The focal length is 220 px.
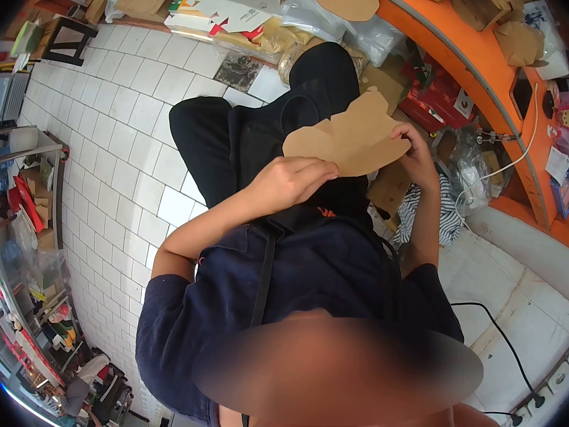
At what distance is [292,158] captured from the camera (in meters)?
0.265

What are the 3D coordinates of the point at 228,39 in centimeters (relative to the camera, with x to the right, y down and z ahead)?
(-22.5, -67.7, 63.8)

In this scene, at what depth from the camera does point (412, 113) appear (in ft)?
2.207

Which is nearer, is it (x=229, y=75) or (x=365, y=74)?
(x=365, y=74)

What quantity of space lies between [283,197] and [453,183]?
78.6 centimetres

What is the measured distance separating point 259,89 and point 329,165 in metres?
0.892

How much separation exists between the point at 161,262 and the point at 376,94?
49.2 cm

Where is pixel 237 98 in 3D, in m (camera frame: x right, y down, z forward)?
(-0.231, -0.550, 0.934)

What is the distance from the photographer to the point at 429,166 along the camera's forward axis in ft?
0.961

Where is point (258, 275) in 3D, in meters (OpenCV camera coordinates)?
(-0.029, 0.068, 0.233)

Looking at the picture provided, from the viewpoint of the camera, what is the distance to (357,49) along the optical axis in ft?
1.948

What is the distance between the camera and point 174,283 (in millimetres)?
248

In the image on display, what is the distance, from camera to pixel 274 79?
923 millimetres

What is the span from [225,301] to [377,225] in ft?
3.639

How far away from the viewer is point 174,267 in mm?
307

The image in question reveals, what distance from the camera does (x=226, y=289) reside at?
227 mm

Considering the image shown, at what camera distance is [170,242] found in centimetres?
34.6

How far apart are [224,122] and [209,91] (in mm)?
564

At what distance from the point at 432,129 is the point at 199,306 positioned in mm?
920
